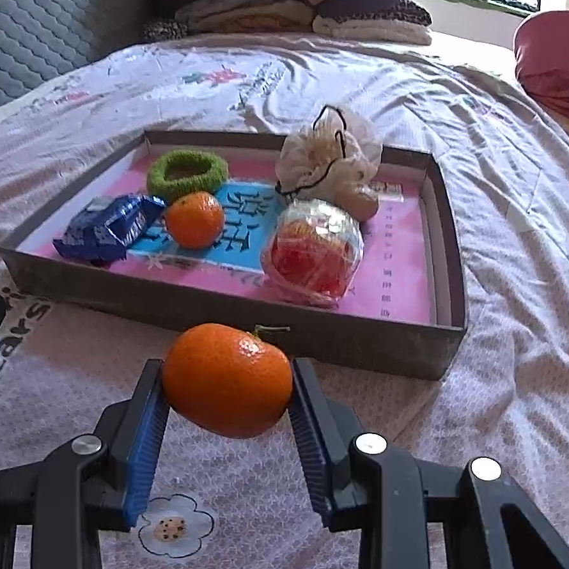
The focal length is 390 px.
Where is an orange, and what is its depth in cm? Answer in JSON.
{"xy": [225, 380], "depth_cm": 9.9}
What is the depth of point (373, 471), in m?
0.07
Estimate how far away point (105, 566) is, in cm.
12.3
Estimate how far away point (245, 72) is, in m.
0.64
